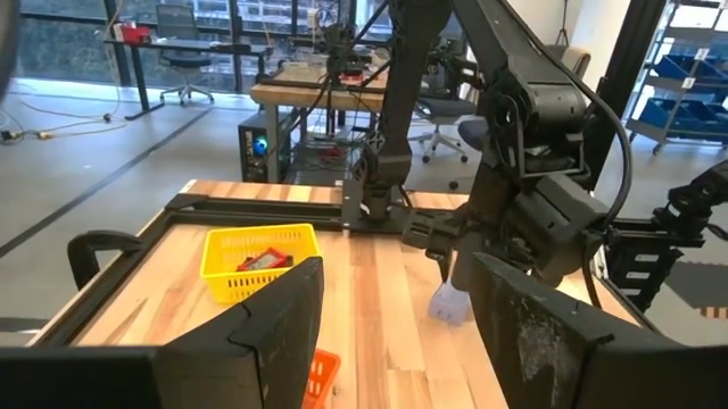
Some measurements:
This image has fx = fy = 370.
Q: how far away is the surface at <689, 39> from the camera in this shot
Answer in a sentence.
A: Measured from the camera, the surface at <689, 39> is 11.7 ft away.
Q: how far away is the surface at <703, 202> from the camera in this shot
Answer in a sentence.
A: Measured from the camera, the surface at <703, 202> is 2.2 ft away.
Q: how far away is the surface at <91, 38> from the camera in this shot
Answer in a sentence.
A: Measured from the camera, the surface at <91, 38> is 12.9 ft away.
